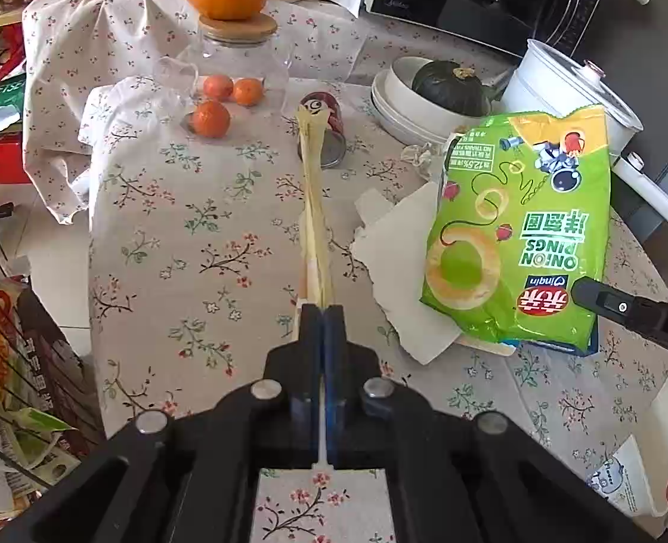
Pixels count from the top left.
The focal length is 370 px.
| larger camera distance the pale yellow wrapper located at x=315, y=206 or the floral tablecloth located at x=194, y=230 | floral tablecloth |
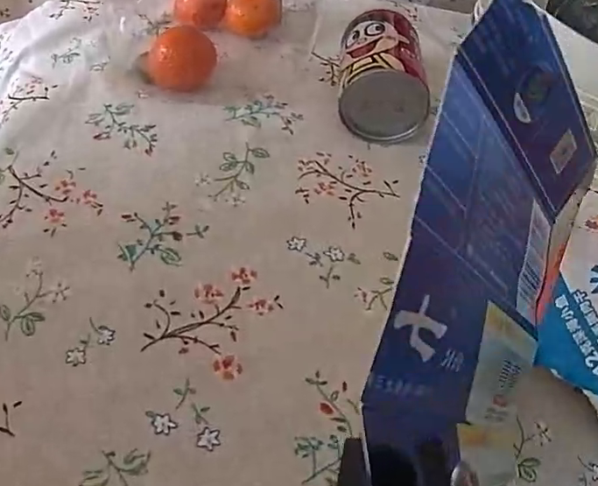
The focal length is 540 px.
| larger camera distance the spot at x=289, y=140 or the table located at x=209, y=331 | spot at x=289, y=140 |
